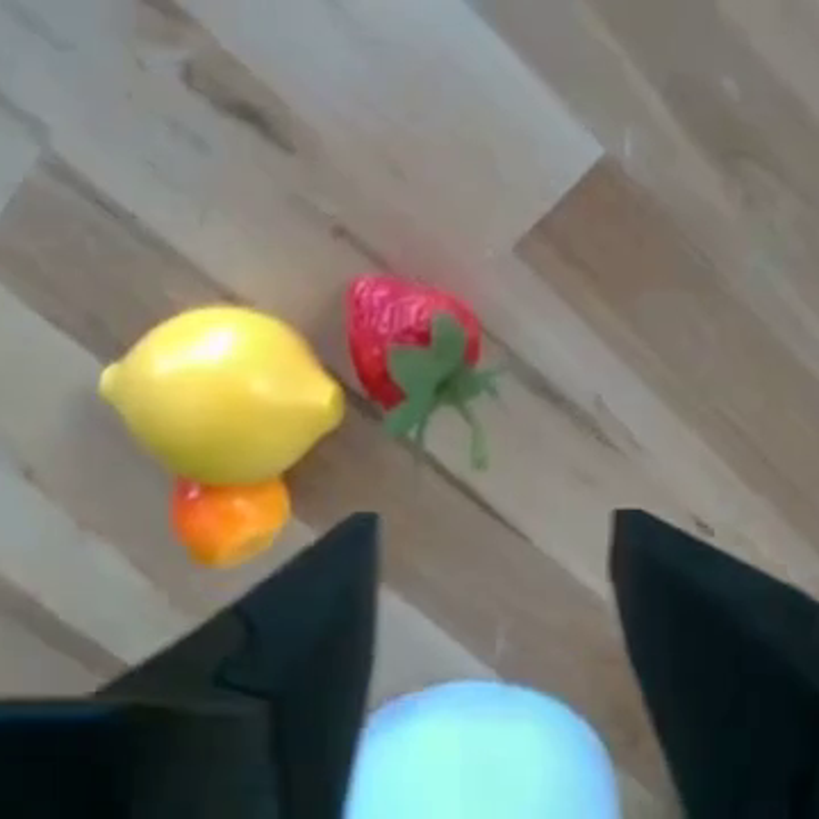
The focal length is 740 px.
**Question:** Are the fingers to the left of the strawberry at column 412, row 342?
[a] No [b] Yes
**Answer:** a

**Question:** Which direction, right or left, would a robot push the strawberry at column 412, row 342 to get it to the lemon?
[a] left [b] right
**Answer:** a

